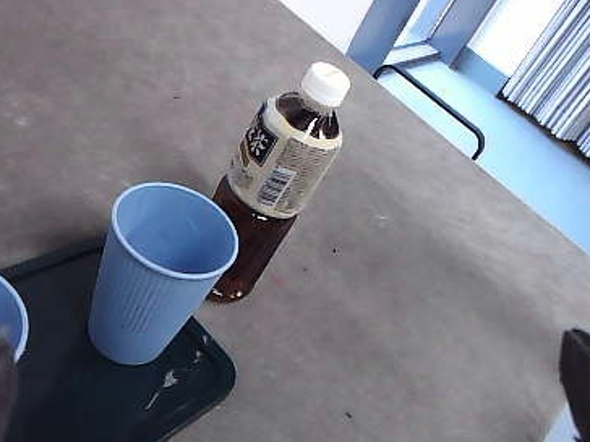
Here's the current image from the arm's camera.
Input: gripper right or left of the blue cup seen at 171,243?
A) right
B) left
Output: A
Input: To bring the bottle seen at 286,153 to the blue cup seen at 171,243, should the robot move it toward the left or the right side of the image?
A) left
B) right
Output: A
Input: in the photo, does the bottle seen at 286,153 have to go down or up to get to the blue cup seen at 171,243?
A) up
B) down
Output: B
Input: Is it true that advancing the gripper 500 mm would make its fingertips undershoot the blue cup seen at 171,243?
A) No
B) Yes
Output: A
